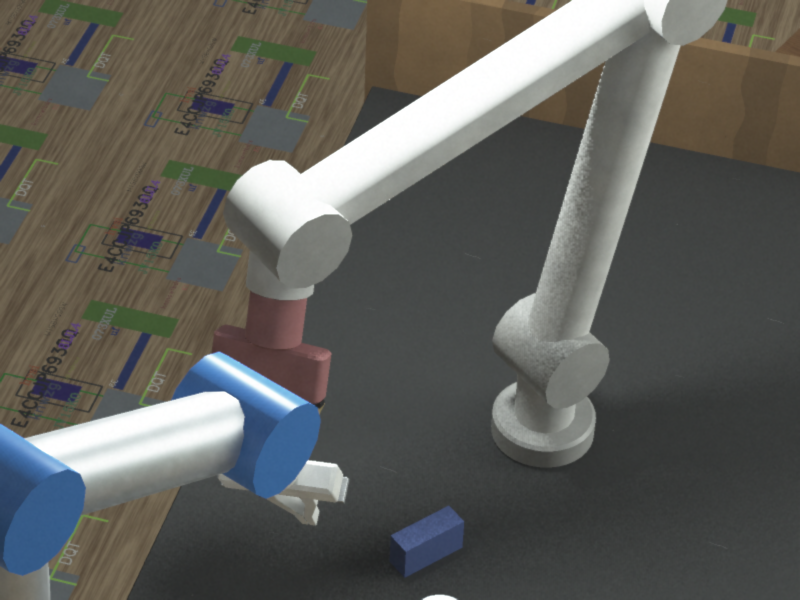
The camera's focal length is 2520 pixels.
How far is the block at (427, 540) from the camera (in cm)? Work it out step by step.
Real size ≈ 9.2 cm
Edge pixels: (390, 560), (463, 522)
Apparent size = √((463 − 390)² + (560 − 522)²) = 82 px
Distance = focal length × real size ÷ apparent size = 2520 × 9.2 ÷ 82 = 282.7 cm
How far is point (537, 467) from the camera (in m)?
2.941
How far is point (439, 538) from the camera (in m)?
2.805
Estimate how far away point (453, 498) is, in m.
2.900
